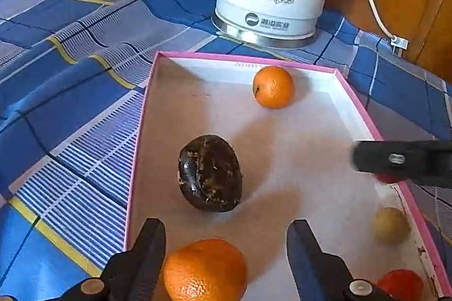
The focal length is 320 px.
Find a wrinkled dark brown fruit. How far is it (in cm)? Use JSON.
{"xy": [208, 165], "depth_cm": 18.3}
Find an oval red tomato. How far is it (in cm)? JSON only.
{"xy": [401, 284], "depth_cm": 15.1}
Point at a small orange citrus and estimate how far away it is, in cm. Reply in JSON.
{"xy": [203, 275], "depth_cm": 13.2}
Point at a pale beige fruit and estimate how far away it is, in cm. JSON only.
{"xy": [390, 224], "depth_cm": 18.8}
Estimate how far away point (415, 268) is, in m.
0.174
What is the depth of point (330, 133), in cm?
27.4
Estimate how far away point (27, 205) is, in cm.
17.8
